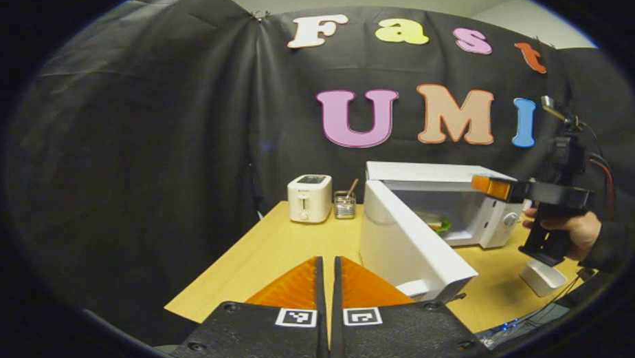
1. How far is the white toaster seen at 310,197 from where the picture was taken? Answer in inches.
26.8 inches
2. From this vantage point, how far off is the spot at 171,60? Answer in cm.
48.6 centimeters
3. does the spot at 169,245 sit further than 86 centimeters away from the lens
no
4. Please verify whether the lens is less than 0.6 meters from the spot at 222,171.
no
